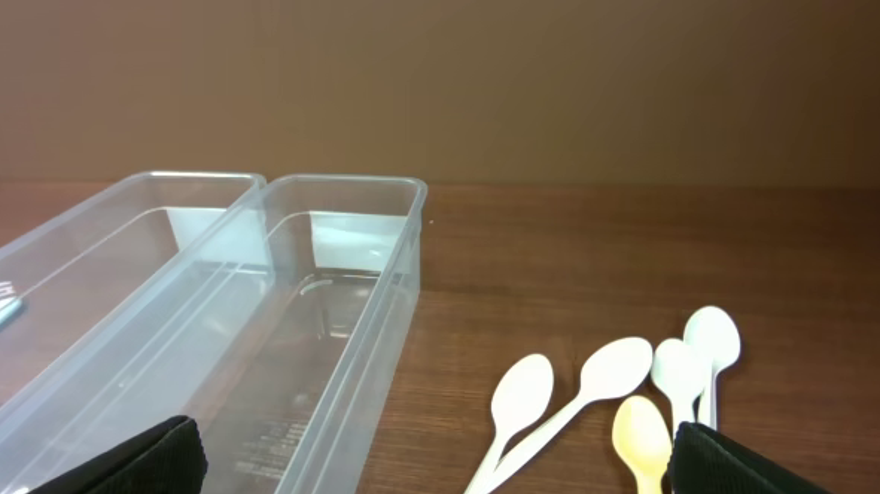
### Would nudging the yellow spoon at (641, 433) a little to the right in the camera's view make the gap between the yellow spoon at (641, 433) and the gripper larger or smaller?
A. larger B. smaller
A. larger

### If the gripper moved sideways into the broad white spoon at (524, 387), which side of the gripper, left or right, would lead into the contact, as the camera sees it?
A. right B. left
A. right

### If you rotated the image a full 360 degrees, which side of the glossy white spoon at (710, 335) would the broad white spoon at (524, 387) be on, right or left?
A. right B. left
B. left

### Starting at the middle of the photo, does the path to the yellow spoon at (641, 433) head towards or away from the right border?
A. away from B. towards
B. towards

